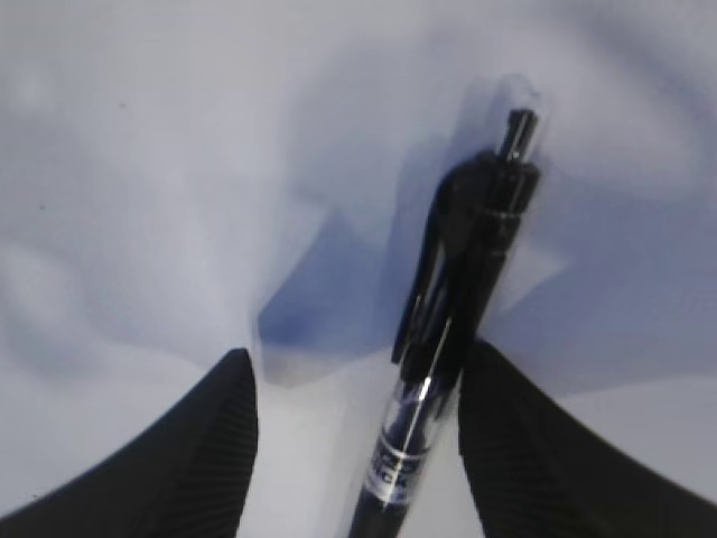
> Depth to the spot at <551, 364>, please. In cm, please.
11.5
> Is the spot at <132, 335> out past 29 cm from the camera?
No.
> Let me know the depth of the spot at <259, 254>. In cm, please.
11.4
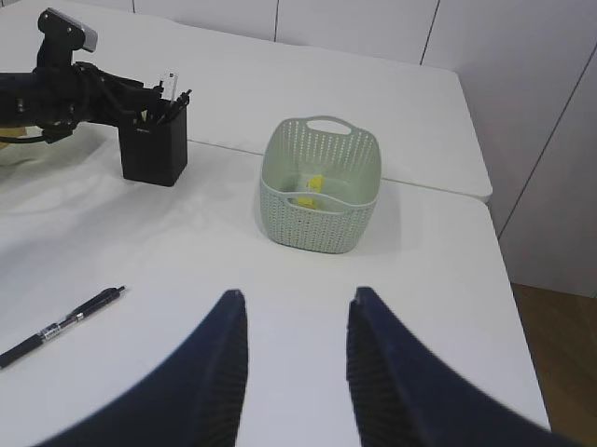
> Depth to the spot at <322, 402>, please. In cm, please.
43.5
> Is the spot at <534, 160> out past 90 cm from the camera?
Yes.
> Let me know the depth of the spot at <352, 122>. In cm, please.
91.0
